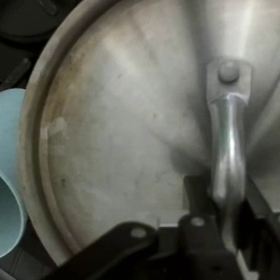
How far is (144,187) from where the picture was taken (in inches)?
7.07

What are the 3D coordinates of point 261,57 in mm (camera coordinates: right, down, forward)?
(48, -33, 167)

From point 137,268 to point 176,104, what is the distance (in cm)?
8.0

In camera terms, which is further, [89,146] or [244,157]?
[89,146]

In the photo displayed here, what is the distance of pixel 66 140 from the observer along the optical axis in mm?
184

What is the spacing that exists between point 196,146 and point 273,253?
0.213 feet

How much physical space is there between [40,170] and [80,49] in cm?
5.6

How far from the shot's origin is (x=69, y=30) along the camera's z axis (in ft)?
0.577

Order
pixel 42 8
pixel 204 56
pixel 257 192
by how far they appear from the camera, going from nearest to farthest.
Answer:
pixel 257 192
pixel 204 56
pixel 42 8

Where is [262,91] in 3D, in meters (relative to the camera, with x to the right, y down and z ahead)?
(0.049, -0.020, 0.168)

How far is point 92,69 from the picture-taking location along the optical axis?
0.591 ft

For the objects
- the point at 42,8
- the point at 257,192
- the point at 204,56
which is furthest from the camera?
the point at 42,8

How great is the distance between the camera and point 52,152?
186 mm

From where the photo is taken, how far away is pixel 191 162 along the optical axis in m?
0.174

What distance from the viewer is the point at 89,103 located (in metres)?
0.181

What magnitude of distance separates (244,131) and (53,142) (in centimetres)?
8.3

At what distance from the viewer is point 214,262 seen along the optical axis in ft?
0.322

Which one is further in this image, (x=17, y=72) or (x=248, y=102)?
(x=17, y=72)

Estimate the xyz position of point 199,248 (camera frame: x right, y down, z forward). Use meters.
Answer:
(0.015, 0.028, 0.105)

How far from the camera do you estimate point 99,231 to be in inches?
7.27

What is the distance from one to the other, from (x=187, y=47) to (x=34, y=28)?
0.741 ft

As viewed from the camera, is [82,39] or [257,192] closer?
[257,192]

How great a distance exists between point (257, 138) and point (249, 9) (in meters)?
0.051
